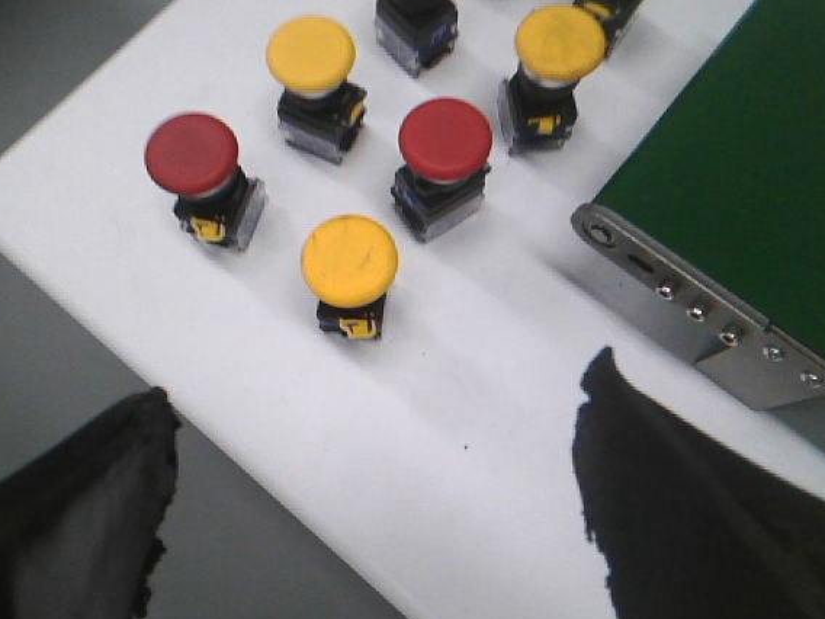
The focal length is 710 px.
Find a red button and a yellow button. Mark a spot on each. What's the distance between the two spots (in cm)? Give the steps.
Red button: at (192, 150), depth ≈ 29.1 cm
Yellow button: at (350, 252), depth ≈ 27.6 cm
Gap in the image plane ≈ 7.7 cm
Depth gap = 29.1 - 27.6 = 1.5 cm
Distance = √(gap in the image plane² + depth gap²) = √(7.7² + 1.5²) = 7.8 cm
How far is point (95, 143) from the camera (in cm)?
37.8
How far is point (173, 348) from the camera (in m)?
0.341
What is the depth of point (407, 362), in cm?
33.6
